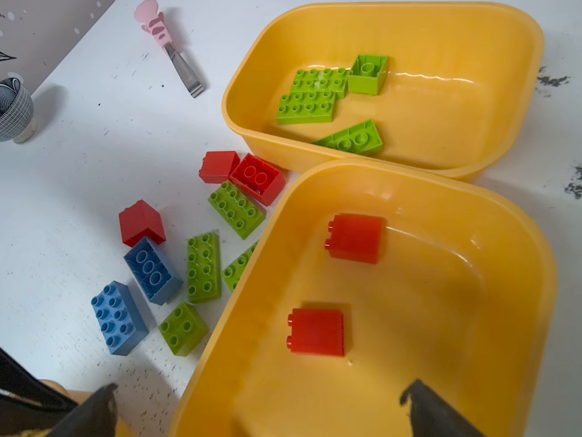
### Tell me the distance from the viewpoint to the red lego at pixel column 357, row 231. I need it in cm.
25

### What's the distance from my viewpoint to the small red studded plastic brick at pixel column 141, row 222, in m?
0.32

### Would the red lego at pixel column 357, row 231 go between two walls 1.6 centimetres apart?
no

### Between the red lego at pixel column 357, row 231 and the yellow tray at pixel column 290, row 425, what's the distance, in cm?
15

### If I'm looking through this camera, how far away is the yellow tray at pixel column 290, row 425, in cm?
22

